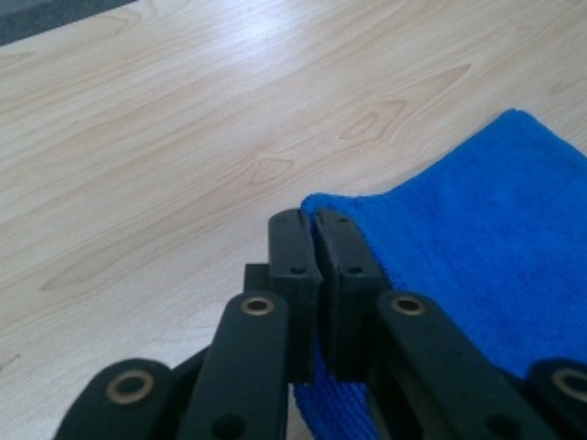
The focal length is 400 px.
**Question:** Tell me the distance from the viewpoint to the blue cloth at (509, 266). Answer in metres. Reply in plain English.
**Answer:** The distance between the lens and the blue cloth at (509, 266) is 0.235m.

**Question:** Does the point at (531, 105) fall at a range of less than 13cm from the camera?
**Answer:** no

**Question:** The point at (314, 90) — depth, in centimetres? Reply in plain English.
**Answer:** From the lens, the point at (314, 90) is about 28.1cm away.

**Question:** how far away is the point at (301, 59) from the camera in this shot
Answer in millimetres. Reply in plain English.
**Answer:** In camera coordinates, the point at (301, 59) has a depth of 294mm.

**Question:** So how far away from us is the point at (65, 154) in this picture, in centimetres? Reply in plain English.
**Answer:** The point at (65, 154) appears at a camera distance of 23.1cm.

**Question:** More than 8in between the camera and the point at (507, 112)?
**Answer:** yes

